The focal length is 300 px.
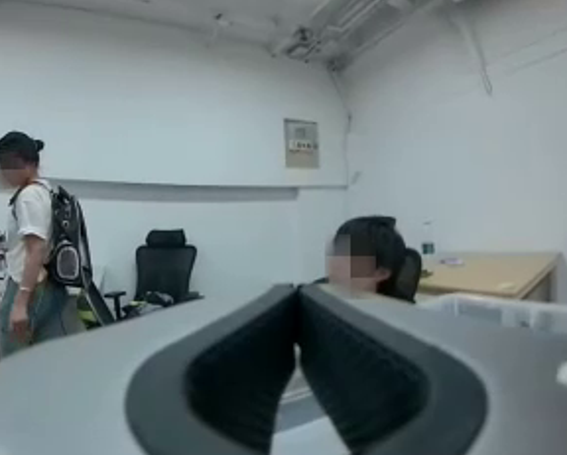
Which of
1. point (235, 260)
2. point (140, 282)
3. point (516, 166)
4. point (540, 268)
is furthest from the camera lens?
point (235, 260)

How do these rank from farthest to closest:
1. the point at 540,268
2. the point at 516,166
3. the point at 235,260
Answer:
the point at 235,260, the point at 516,166, the point at 540,268

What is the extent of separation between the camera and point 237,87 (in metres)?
2.770

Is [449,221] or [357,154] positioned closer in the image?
[449,221]

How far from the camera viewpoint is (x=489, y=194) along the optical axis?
2.092 meters

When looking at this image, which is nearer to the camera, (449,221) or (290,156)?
(449,221)

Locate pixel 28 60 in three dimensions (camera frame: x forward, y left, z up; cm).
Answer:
(184.2, 228.1, 128.4)

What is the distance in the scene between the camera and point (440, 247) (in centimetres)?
253.9

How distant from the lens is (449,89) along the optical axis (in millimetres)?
2215

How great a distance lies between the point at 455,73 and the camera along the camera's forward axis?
2.135 metres

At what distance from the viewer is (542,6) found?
4.455 ft

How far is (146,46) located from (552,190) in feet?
11.892

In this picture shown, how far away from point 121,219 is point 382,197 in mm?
2538

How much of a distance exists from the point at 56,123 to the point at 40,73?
48.4 centimetres

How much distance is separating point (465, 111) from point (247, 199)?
86.17 inches

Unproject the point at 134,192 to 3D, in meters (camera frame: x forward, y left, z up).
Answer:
(2.467, 1.304, 0.260)

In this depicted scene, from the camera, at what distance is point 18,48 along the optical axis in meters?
1.777

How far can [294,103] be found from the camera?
10.155ft

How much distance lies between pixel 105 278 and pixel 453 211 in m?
3.015

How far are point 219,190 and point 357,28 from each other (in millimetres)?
2468

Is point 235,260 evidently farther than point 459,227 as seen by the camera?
Yes

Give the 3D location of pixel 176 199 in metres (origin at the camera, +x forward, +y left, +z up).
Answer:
(2.639, 0.975, 0.221)

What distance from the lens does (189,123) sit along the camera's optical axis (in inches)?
101.74
